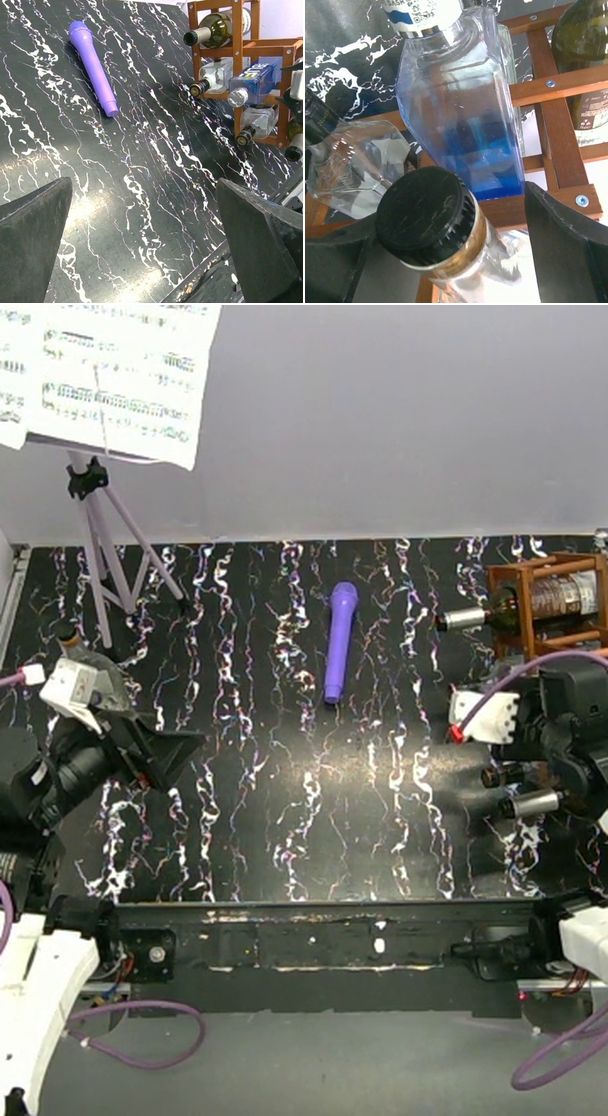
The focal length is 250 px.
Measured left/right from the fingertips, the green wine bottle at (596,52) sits 10.3 centimeters to the right.
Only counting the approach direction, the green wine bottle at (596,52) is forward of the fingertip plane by 12.8 centimeters.
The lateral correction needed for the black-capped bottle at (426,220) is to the left.
